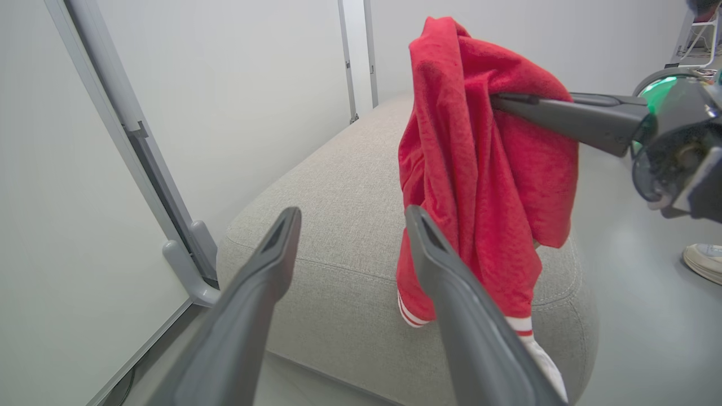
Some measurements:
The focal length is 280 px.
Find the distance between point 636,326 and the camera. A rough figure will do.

approximately 53 centimeters

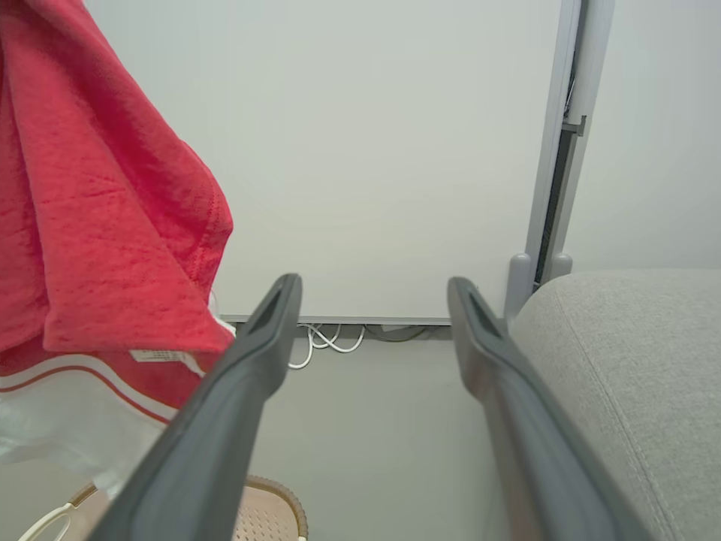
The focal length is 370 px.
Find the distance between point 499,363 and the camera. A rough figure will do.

approximately 7 centimeters

